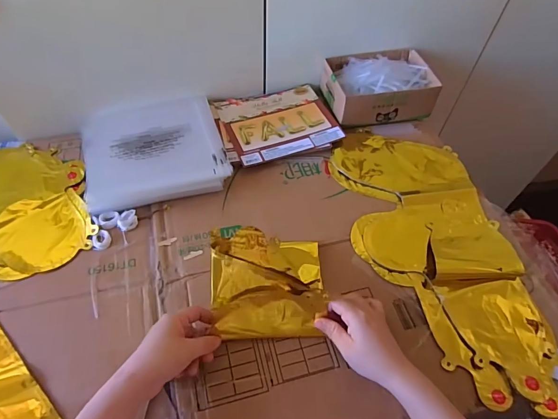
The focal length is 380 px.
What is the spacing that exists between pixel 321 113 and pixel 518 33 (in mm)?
816

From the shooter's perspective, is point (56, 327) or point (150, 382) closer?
point (150, 382)

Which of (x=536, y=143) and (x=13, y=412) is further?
(x=536, y=143)

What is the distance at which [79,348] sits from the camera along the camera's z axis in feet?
1.490

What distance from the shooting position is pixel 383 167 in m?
0.650

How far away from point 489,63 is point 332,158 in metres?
0.888

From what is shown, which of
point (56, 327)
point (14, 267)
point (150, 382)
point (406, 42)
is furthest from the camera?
point (406, 42)

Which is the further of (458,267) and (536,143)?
(536,143)

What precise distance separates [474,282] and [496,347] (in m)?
0.085

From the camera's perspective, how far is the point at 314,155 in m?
0.656

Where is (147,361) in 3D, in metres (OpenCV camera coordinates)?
(-0.134, 0.155, 0.383)

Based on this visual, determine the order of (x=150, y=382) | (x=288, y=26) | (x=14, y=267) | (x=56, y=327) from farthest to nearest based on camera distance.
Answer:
1. (x=288, y=26)
2. (x=14, y=267)
3. (x=56, y=327)
4. (x=150, y=382)

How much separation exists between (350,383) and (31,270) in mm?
447

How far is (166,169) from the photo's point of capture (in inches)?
23.54

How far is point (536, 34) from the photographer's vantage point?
43.24 inches

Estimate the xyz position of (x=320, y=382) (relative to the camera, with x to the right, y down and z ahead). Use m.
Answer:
(0.049, 0.204, 0.453)

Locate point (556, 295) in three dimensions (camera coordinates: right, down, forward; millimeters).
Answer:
(380, 118, 533)

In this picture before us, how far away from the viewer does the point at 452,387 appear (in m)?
0.459

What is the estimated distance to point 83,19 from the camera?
58.9 centimetres

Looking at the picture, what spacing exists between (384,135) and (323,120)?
115 millimetres

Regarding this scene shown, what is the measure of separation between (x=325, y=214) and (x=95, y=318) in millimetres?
352

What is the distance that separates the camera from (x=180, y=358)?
1.343ft

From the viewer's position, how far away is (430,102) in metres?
0.688
